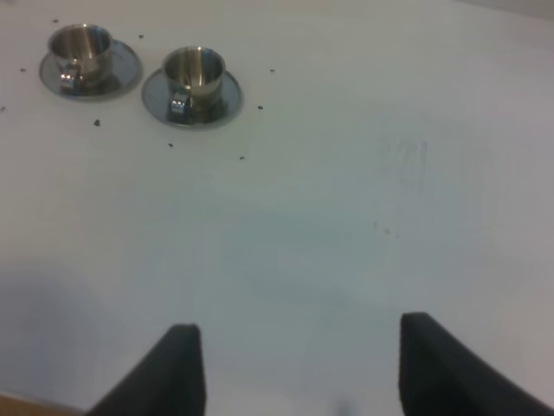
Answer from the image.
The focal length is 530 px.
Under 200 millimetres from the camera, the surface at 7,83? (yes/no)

No.

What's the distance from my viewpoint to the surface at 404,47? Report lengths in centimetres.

64.1 centimetres.

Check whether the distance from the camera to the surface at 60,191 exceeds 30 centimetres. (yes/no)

Yes.

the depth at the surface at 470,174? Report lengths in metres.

0.516 metres.

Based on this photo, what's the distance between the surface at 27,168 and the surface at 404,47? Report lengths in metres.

0.441 metres.

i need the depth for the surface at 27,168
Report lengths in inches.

18.6 inches.

